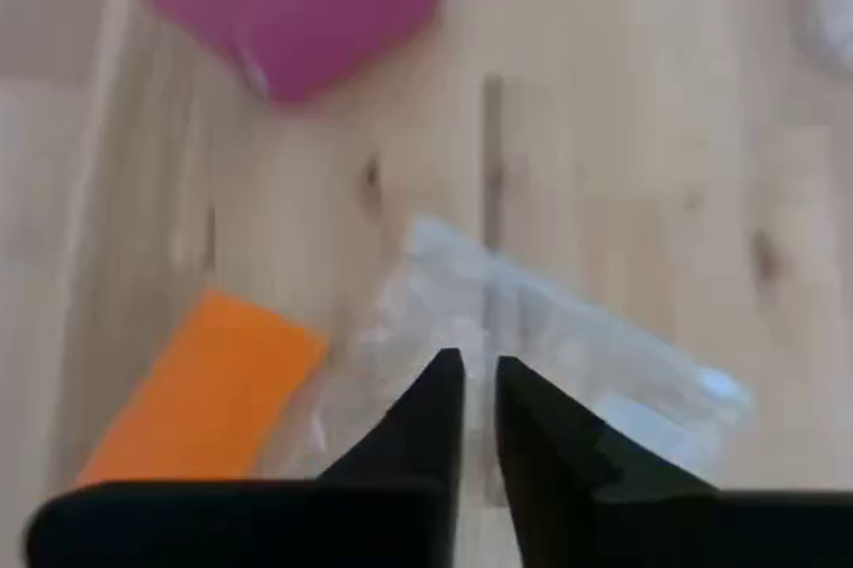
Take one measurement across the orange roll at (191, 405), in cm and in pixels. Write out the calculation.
Actual size ≈ 4.6 cm
Edges: (148, 378), (260, 450)
Apparent size = √((260 - 148)² + (450 - 378)²) = 133 px
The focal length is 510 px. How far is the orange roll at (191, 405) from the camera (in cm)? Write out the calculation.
Depth = focal length × actual size / apparent size = 510 × 4.6 / 133 = 17.6 cm
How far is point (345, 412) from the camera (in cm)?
20.8
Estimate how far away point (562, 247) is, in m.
0.230
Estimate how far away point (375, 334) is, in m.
0.215
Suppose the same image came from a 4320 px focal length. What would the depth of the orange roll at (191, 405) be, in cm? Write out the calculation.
Depth = focal length × actual size / apparent size = 4320 × 4.6 / 133 = 149.4 cm
